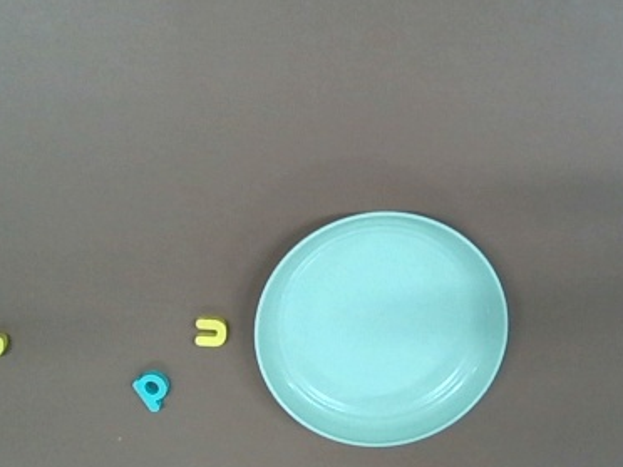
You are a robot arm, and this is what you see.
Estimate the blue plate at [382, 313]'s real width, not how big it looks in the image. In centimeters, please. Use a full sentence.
From the image, the width of the blue plate at [382, 313] is estimated at 19.6 centimeters.

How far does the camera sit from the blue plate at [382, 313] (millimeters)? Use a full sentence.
From the viewpoint of this photo, the blue plate at [382, 313] is 523 millimeters away.

